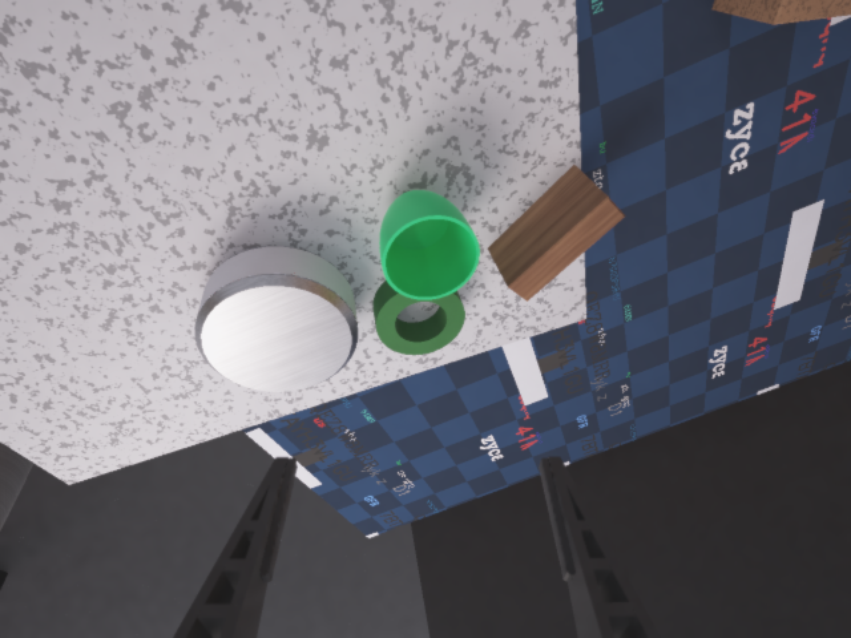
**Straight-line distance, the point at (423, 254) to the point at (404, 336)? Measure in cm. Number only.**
5.7

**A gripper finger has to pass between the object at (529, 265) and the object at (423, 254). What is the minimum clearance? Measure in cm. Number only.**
2.5

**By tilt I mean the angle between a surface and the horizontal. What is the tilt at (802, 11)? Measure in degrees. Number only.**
0

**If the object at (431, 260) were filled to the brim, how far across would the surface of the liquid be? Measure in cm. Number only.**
4.5

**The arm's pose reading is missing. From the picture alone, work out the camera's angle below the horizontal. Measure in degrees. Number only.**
48

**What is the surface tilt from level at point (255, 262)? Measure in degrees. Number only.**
90

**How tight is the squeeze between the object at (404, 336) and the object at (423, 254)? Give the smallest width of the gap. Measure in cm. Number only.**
1.0

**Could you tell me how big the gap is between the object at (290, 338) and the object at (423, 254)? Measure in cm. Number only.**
2.9

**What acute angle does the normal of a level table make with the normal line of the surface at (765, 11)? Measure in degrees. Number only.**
90

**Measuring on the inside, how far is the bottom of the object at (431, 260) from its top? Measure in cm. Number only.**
3.8

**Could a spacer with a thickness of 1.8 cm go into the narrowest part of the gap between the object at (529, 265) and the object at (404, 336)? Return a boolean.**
True

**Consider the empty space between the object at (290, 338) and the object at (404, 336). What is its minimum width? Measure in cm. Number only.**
1.1

